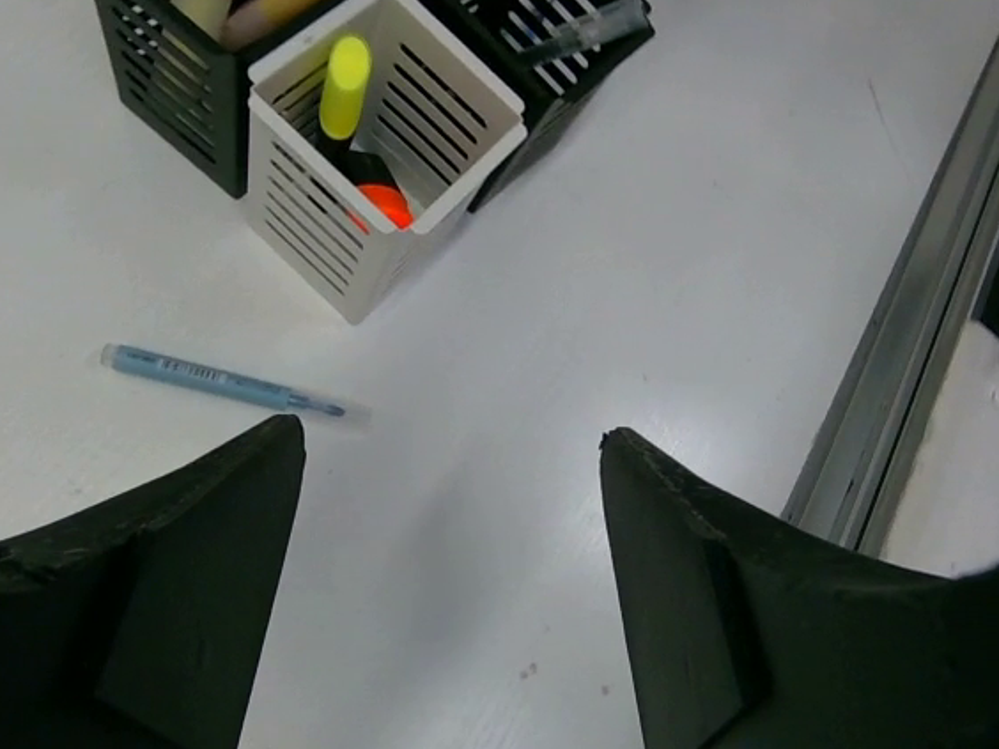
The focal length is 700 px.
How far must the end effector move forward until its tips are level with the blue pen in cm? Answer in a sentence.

The axial distance from the jaws to the blue pen is 10.6 centimetres.

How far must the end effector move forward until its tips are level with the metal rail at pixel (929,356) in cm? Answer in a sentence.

The axial distance from the jaws to the metal rail is 22.0 centimetres.

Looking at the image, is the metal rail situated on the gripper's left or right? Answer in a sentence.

Horizontally, the metal rail is offset from the gripper to the right.

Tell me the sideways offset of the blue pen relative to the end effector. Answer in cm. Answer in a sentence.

The TCP must translate sideways to align with the blue pen, by 10.8 centimetres left.

